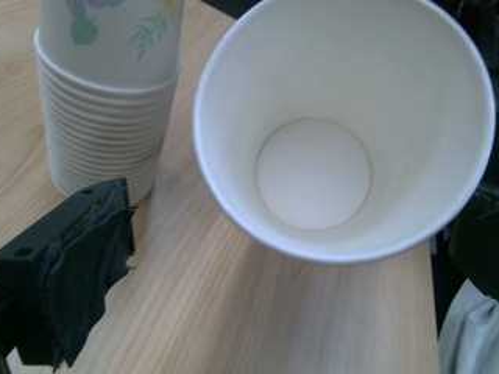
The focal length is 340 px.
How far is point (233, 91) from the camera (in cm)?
10.4
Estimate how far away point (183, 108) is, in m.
0.33
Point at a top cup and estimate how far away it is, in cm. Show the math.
Location: (109, 39)
Endpoints: (41, 44), (178, 44)
Apparent span = 178 - 41 = 137 px
True span ~ 6.3 cm
Distance = focal length * true span / apparent span = 340 * 6.3 / 137 = 15.6 cm
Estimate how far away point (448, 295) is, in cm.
33.1
